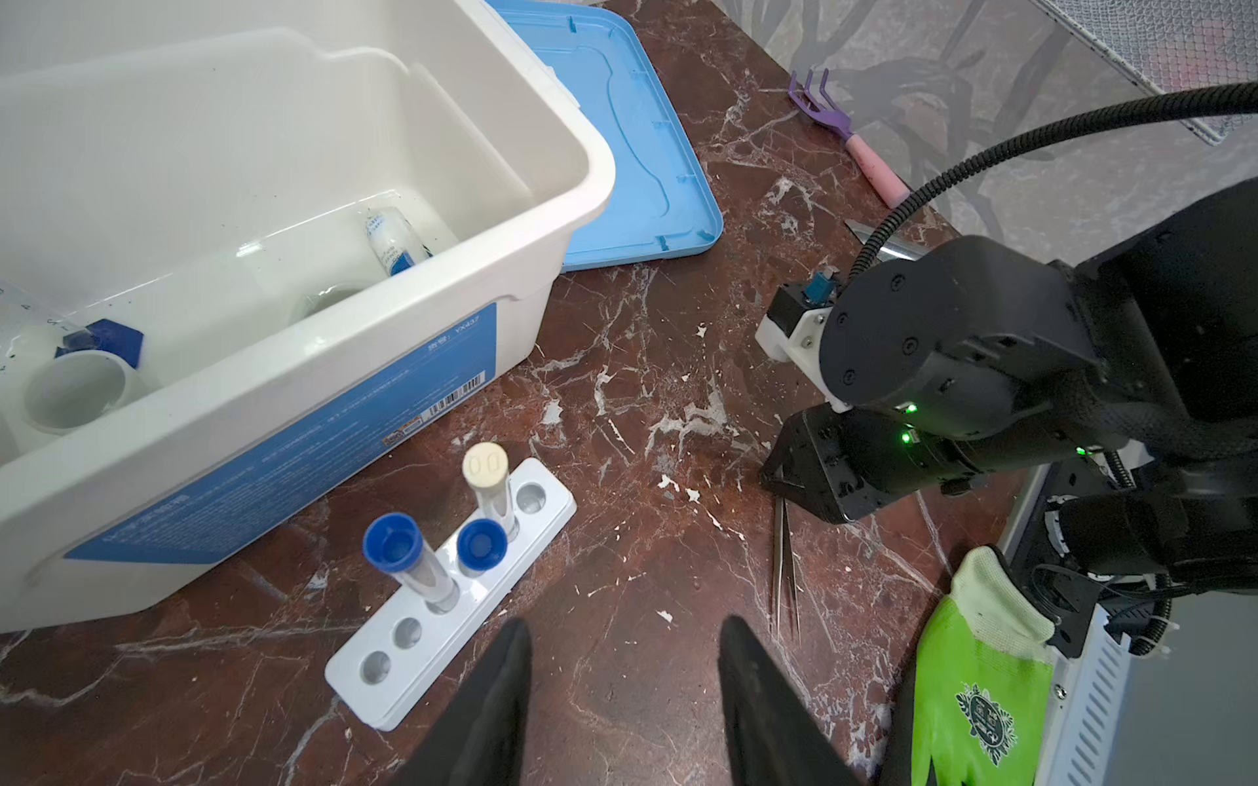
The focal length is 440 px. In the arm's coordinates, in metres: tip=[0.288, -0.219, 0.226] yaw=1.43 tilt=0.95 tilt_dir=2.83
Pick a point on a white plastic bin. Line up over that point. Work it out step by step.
White plastic bin: pixel (211, 135)
Spot straight below the gripper: (545, 636)
Error right in the picture ≈ -0.227 m
Error up in the picture ≈ 0.257 m
Picture right, in the arm's axes = (cos(yaw), sin(yaw)) = (cos(1.43), sin(1.43)) = (0.140, 0.990)
Picture up, in the arm's axes = (-sin(yaw), cos(yaw)) = (-0.990, 0.140)
Move = error right · picture right + error up · picture up = -0.227 · (0.140, 0.990) + 0.257 · (-0.990, 0.140) = (-0.286, -0.189) m
Target = tip + move = (0.288, -0.219) + (-0.286, -0.189) = (0.002, -0.408) m
Length of the move = √((-0.286)² + (-0.189)²) = 0.343 m
Lined up already (within 0.02 m)? 0.343 ≥ 0.02, so no
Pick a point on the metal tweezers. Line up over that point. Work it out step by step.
Metal tweezers: pixel (783, 558)
Spot straight below the gripper: (545, 636)
Error right in the picture ≈ 0.179 m
Error up in the picture ≈ 0.049 m
Picture right, in the arm's axes = (cos(yaw), sin(yaw)) = (cos(1.43), sin(1.43)) = (0.140, 0.990)
Picture up, in the arm's axes = (-sin(yaw), cos(yaw)) = (-0.990, 0.140)
Move = error right · picture right + error up · picture up = 0.179 · (0.140, 0.990) + 0.049 · (-0.990, 0.140) = (-0.023, 0.184) m
Target = tip + move = (0.288, -0.219) + (-0.023, 0.184) = (0.265, -0.035) m
Length of the move = √((-0.023)² + 0.184²) = 0.185 m
Lined up already (within 0.02 m)? 0.185 ≥ 0.02, so no
